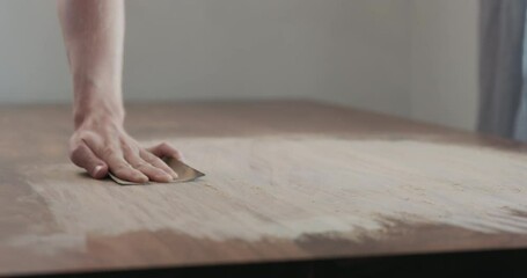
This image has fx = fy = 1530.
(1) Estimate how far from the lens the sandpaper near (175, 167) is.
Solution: 76.8 inches
